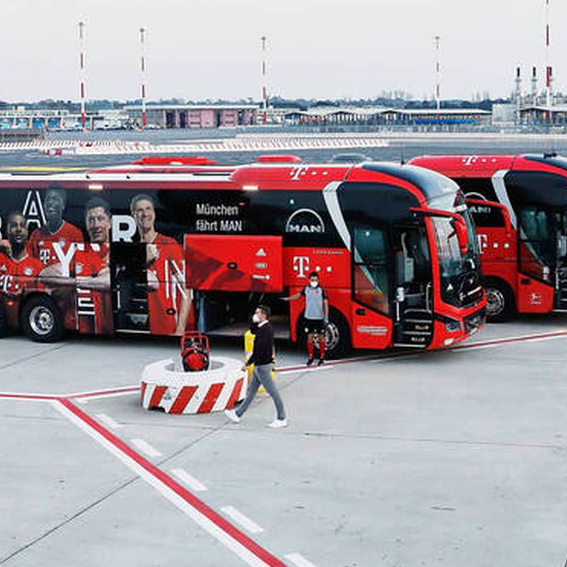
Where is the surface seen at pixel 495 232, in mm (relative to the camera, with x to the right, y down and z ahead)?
(4274, -1022, 25189)

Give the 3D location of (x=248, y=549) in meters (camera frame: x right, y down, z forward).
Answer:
(-0.33, 2.55, 11.90)

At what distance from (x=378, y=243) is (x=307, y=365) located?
94.4 inches

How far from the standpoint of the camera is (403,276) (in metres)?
21.1

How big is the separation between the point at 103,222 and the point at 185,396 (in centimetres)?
650

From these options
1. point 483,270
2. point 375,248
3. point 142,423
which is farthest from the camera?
point 483,270

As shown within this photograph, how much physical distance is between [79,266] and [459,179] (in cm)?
806

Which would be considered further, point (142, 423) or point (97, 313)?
point (97, 313)

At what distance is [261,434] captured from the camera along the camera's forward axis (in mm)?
16400

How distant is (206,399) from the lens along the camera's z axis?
17535 mm

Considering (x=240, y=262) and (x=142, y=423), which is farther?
(x=240, y=262)

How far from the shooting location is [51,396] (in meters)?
18.8

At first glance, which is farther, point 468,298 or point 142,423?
point 468,298

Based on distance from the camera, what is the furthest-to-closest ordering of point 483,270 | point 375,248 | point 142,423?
point 483,270 > point 375,248 > point 142,423

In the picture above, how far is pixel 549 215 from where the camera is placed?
24805mm

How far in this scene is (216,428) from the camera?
16.8 m

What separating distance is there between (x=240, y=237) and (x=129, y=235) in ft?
7.32

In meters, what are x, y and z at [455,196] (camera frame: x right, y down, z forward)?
(3.07, -1.55, 22.32)

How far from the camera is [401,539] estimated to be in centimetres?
1218

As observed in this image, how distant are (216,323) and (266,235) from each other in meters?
2.21

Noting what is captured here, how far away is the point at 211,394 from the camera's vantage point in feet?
57.5

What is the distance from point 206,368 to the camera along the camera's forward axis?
18494 millimetres

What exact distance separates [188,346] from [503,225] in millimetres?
8622
